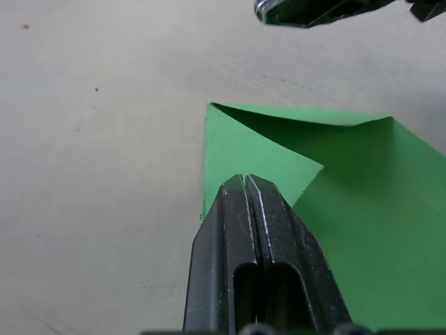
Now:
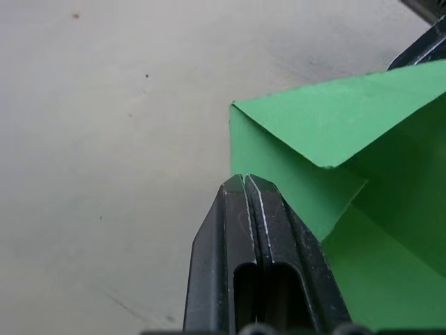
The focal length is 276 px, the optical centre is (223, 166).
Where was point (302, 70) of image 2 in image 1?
[257, 82]
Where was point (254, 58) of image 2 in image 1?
[210, 69]
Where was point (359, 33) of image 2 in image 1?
[316, 47]
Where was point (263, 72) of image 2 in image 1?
[218, 84]
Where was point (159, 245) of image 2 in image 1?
[94, 259]
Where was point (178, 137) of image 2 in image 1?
[124, 148]
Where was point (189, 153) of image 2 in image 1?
[134, 165]
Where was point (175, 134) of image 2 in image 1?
[122, 145]
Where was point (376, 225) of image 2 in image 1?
hidden
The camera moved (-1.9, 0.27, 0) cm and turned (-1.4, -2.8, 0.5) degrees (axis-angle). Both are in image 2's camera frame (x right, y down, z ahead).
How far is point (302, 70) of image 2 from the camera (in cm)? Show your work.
Match in image 1: (257, 82)
Lens distortion: small
Corrected for the turn = (257, 82) rotated by (1.4, 2.8, -0.5) degrees = (270, 74)
Disparity in x = 270 − 302 = -32 px
Pixels from centre = 270 − 223 = 47 px
Depth = (focal length × move right − pixels from centre × move ahead) / disparity = (276 × (-1.9) − 47 × 0) / (-32) = (-524.4 − 0) / (-32) = -524.4 / (-32) = 16.4 cm
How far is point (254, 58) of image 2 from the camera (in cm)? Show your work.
Match in image 1: (210, 69)
Lens distortion: small
Corrected for the turn = (210, 69) rotated by (1.4, 2.8, -0.5) degrees = (223, 62)
Disparity in x = 223 − 254 = -31 px
Pixels from centre = 223 − 223 = 0 px
Depth = (focal length × move right − pixels from centre × move ahead) / disparity = (276 × (-1.9) − 0 × 0) / (-31) = (-524.4 − 0) / (-31) = -524.4 / (-31) = 16.9 cm
